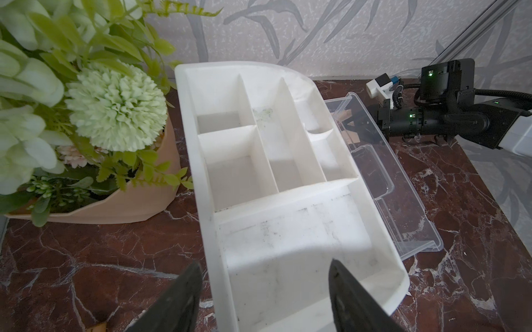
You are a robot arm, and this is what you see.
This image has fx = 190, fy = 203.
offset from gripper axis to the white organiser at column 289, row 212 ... right: 0.026 m and down: 0.044 m
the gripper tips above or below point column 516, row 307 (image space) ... above
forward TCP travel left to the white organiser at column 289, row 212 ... 0.093 m
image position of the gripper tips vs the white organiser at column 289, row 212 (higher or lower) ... lower
